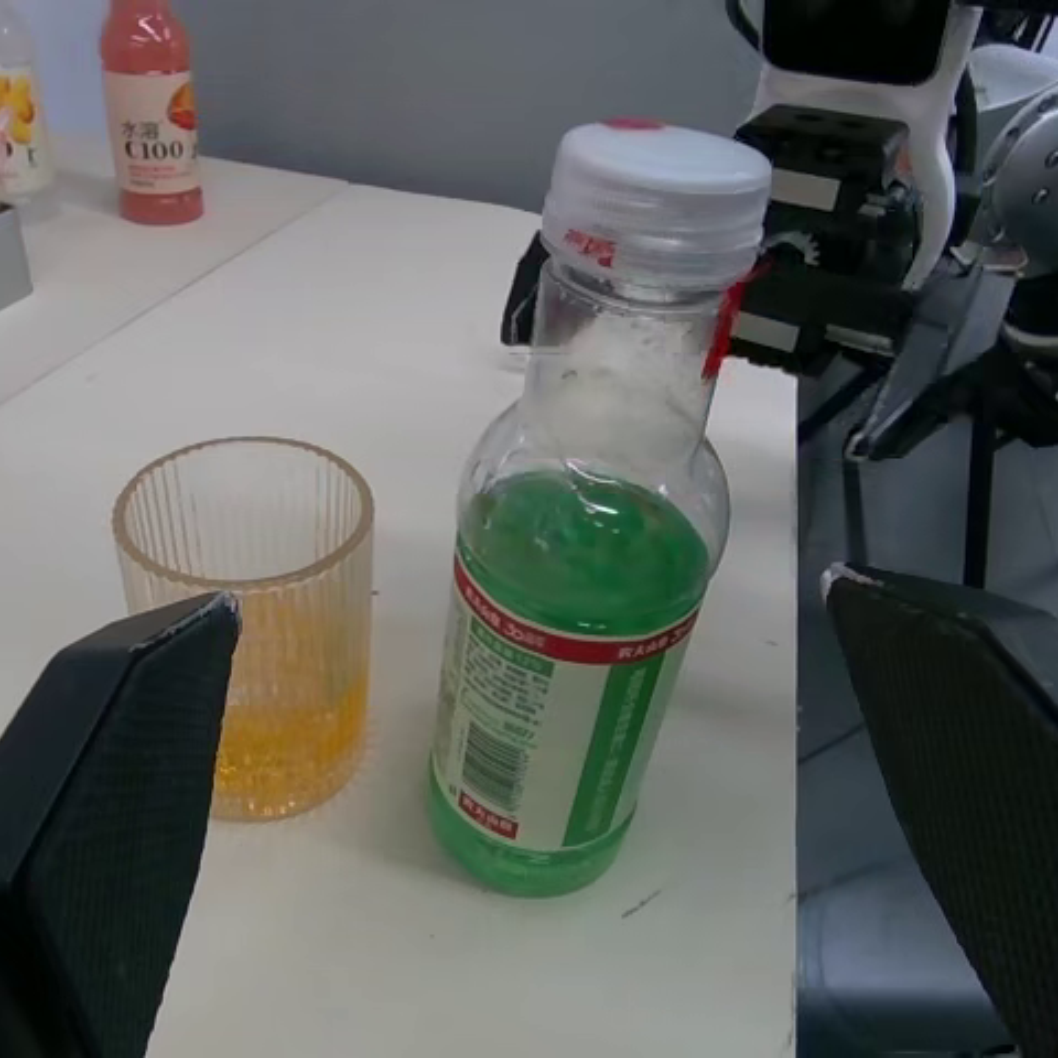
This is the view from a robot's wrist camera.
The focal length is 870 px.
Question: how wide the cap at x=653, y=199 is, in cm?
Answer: 3.8 centimetres.

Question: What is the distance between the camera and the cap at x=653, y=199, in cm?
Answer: 14.7 centimetres.

